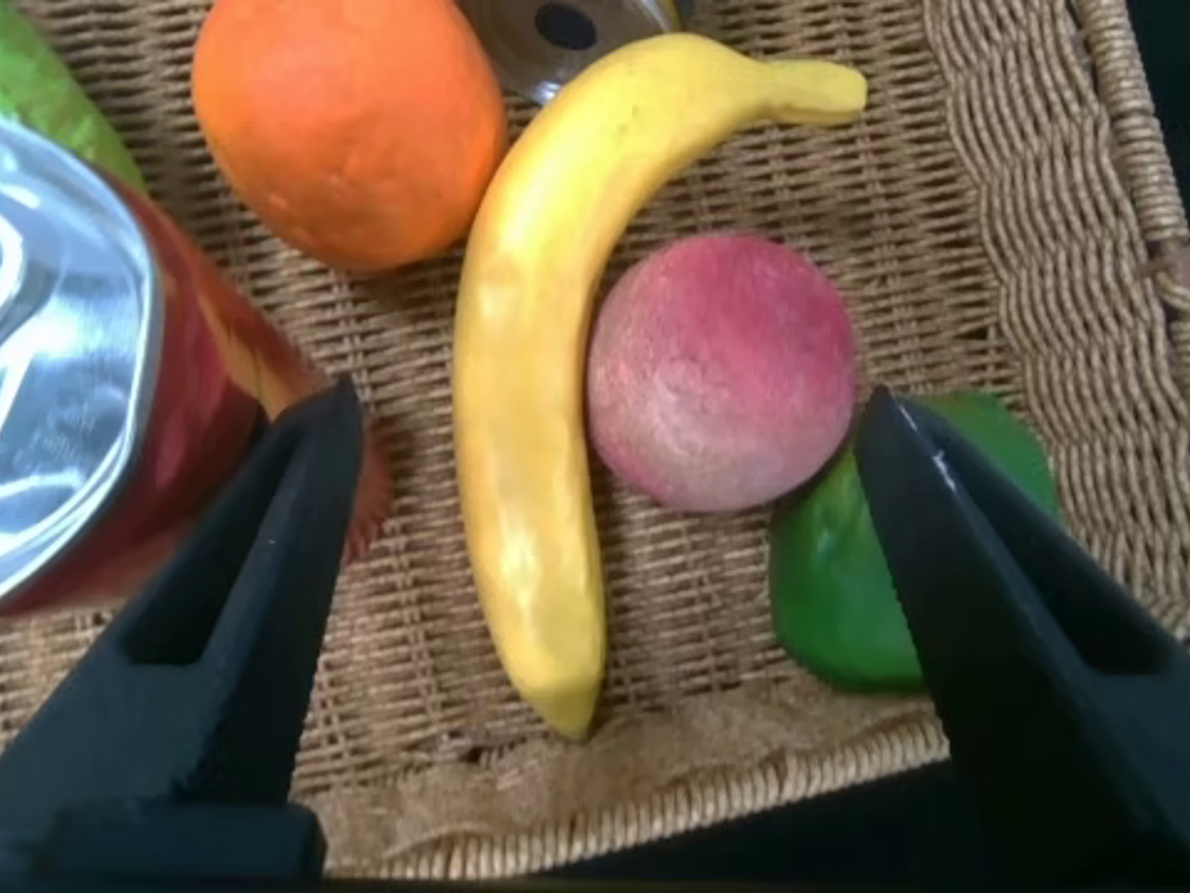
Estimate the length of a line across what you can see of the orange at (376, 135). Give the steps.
True size ≈ 6.8 cm
Opposite edges: (207, 135), (504, 135)
Size in the image = 504 - 207 = 297 px
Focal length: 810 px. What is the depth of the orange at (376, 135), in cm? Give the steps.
Depth = focal length × true size / size in the image = 810 × 6.8 / 297 = 18.5 cm
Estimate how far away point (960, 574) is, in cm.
9.5
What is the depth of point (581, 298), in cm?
19.5
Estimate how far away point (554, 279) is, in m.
0.19
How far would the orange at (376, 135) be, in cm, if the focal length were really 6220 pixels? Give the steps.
Depth = focal length × true size / size in the image = 6220 × 6.8 / 297 = 142.4 cm
